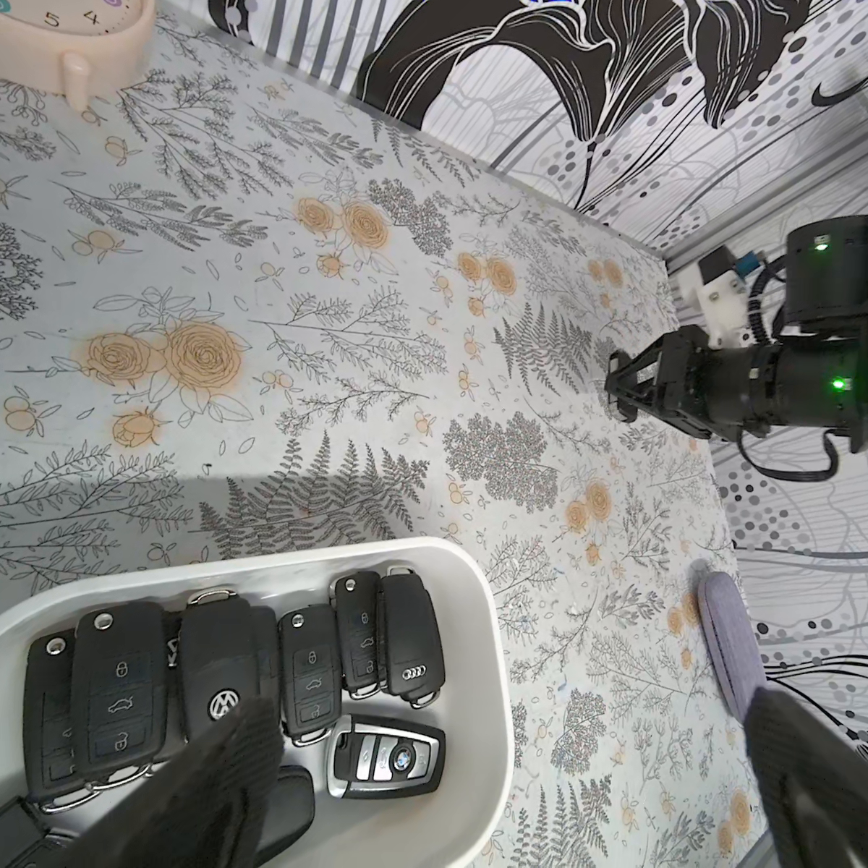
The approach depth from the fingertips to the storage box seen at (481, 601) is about 18 centimeters.
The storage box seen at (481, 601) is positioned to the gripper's left.
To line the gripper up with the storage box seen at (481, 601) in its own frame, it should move 1 centimeter left and 15 centimeters down.
